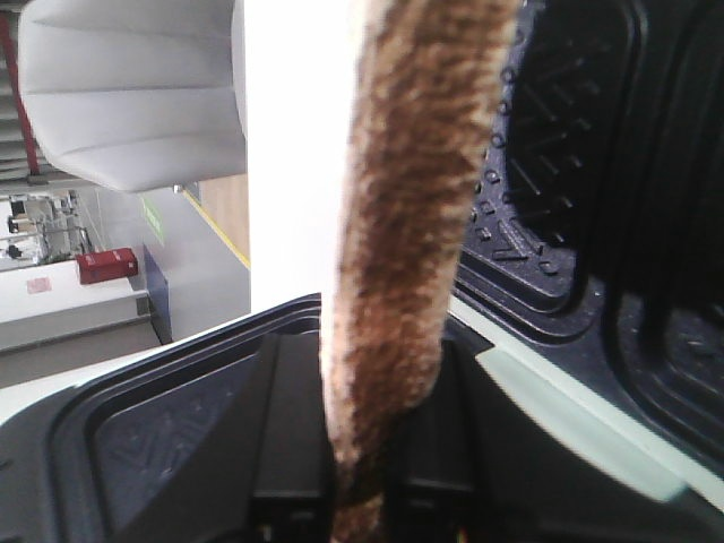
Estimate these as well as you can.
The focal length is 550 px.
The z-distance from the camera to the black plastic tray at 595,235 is 17.1 centimeters.
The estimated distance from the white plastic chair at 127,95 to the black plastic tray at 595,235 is 134.2 centimeters.
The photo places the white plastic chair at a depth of 130.7 centimeters.
